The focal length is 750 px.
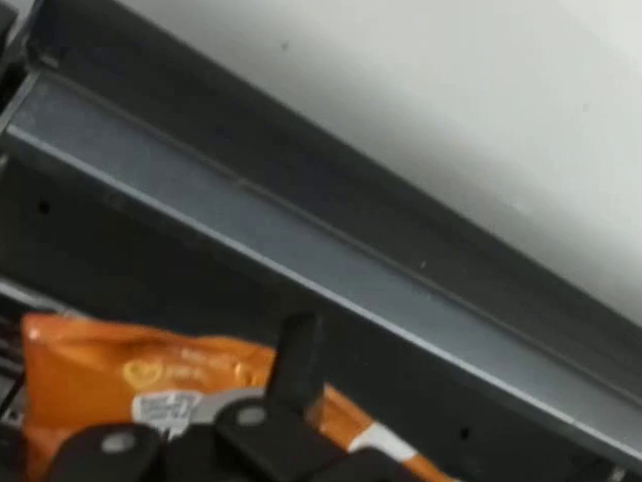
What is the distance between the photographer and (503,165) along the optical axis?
19.9 cm

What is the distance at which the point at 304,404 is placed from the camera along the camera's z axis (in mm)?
127

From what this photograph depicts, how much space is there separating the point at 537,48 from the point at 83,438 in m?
0.126

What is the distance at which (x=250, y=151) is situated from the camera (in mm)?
211

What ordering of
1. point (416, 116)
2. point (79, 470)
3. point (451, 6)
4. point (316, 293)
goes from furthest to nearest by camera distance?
point (316, 293) > point (416, 116) > point (451, 6) > point (79, 470)

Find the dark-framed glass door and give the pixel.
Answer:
[460,118]

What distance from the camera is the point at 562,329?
0.249 metres

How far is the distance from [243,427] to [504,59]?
0.356ft

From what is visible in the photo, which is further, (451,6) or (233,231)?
(233,231)

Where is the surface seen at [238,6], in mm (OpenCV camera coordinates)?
(-19, -54, 176)

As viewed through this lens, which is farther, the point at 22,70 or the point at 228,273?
the point at 228,273

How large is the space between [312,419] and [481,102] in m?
0.093

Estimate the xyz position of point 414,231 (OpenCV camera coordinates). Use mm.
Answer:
(29, -3, 225)

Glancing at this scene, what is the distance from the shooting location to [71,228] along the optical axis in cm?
22.7

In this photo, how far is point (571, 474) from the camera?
0.285 meters

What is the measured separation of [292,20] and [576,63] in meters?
0.067

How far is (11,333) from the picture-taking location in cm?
26.5

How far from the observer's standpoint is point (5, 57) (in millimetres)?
193
